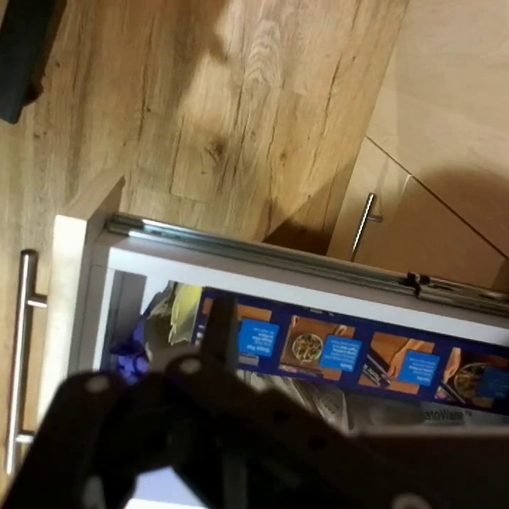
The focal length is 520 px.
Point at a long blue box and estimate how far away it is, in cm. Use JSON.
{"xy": [330, 350], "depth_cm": 39.3}
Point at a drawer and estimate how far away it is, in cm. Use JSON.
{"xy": [61, 297], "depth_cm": 33.1}
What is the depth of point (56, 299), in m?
0.33
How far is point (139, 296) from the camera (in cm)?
42.4
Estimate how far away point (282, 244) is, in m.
1.23
